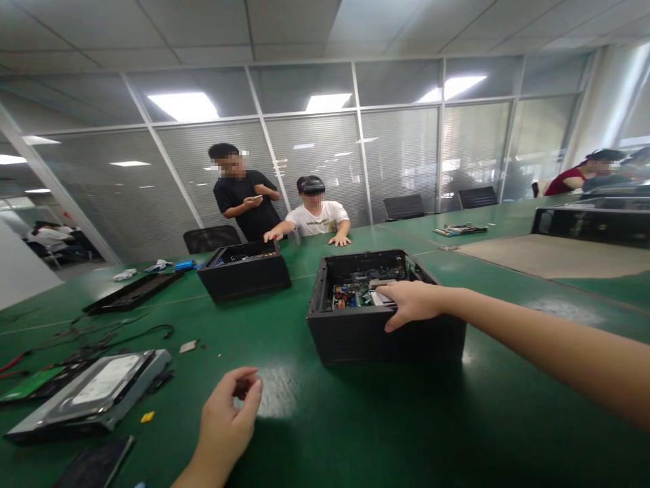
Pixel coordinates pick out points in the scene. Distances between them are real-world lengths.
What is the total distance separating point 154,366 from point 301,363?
0.322 m

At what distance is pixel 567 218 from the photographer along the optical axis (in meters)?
0.958

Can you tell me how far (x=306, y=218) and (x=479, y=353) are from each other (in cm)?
146.2

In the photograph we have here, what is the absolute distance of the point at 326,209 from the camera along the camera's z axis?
1689 mm

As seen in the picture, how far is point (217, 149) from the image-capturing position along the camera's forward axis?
1495mm

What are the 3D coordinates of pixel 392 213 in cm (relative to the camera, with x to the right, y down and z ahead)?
(77.7, -46.3, 243.8)

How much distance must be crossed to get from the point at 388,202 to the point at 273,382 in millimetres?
2446

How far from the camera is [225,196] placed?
1724 millimetres

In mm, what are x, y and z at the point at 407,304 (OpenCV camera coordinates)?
(128, 125, 321)

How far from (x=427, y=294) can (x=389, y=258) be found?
15.21 inches

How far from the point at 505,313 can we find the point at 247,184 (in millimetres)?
1883

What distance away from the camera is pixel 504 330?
24.5 centimetres

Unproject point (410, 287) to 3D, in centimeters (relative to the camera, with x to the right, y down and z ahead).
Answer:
(13.9, 9.4, 33.8)

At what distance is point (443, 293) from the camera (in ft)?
0.972

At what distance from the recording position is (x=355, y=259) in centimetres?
70.0

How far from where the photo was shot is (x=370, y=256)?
693mm

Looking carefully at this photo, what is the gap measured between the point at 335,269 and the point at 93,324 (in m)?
0.880

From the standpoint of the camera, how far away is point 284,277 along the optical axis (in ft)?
2.606
